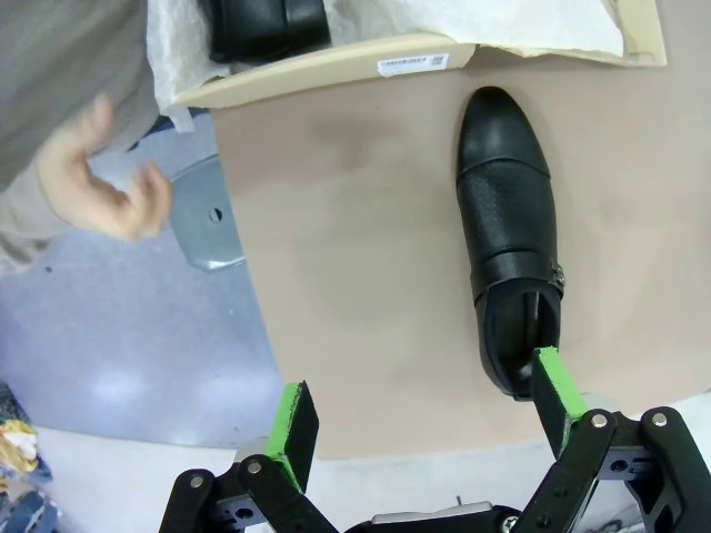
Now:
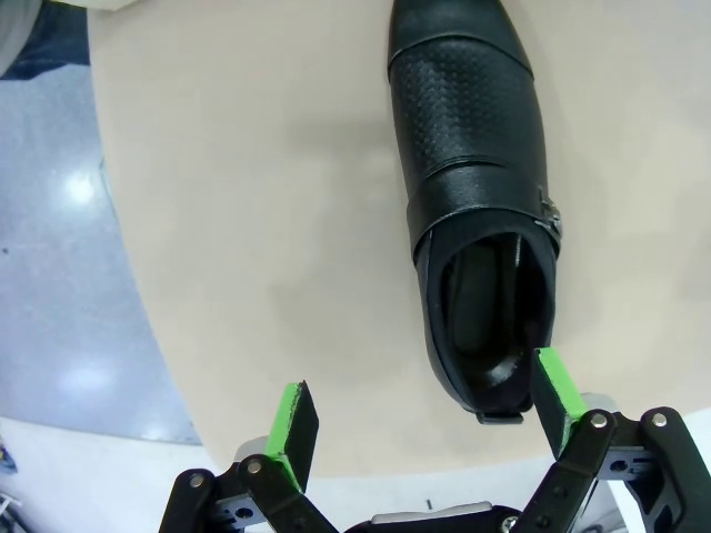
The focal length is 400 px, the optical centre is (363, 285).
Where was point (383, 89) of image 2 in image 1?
[450, 186]
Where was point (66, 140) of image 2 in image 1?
[111, 166]
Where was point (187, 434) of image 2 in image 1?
[230, 439]
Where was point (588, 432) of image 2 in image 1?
on the gripper
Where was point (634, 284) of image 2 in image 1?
[620, 310]
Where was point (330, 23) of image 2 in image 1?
[413, 137]
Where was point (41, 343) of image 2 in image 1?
[85, 356]
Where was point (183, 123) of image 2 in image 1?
[304, 203]
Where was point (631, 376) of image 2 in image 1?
[622, 375]
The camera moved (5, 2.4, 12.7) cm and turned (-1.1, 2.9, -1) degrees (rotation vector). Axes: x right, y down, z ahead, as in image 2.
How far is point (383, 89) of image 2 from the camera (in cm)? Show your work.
In image 1: (450, 186)
Lens distortion: too large to triangulate
Depth by eye: about 22.7 cm
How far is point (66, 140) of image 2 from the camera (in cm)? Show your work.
In image 1: (111, 166)
Lens distortion: too large to triangulate
Depth by eye: about 110.1 cm
